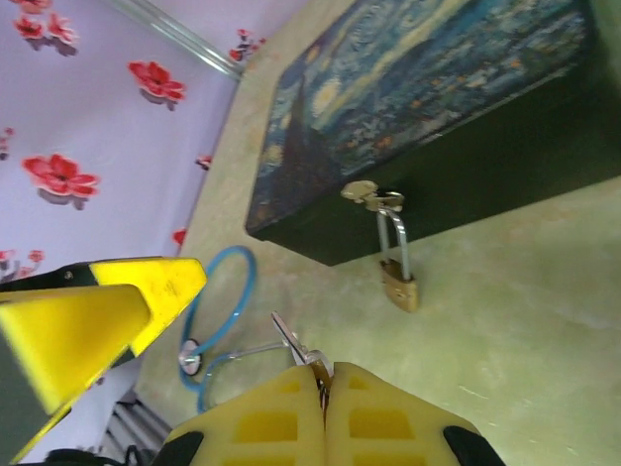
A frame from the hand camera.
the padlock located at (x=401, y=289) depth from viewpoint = 24.4 cm
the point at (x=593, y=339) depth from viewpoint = 17.2 cm
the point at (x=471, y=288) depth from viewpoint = 22.9 cm
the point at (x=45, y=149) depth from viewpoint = 67.3 cm
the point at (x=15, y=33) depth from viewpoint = 66.8 cm
